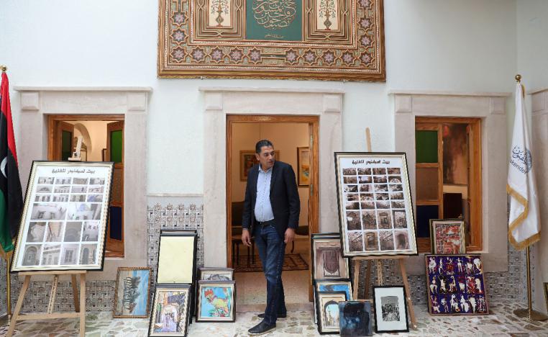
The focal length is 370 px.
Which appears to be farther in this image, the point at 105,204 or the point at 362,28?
the point at 362,28

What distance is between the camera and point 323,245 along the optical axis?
13.3ft

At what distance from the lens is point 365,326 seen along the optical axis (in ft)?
11.5

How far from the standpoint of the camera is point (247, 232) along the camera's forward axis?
12.7 ft

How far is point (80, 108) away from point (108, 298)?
212cm

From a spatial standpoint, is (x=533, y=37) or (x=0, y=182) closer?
(x=0, y=182)

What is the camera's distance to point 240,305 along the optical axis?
13.6ft

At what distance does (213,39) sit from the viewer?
13.7ft

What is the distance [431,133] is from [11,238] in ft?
15.5

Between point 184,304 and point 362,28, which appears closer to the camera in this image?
point 184,304

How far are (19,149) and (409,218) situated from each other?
425 centimetres

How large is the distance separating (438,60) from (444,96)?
0.44 m

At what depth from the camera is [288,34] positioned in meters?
4.25

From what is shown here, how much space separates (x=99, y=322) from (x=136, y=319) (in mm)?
356

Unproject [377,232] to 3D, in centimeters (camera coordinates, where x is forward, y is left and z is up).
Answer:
(371, -104, -64)

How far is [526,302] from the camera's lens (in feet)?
14.1

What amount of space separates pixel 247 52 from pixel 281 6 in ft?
2.20

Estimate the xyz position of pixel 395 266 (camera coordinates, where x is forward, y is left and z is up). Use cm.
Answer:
(427, -141, -114)

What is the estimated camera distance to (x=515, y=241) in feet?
13.4

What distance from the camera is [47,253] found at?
336 centimetres

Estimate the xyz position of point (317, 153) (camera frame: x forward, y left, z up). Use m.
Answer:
(4.25, -0.50, 0.18)
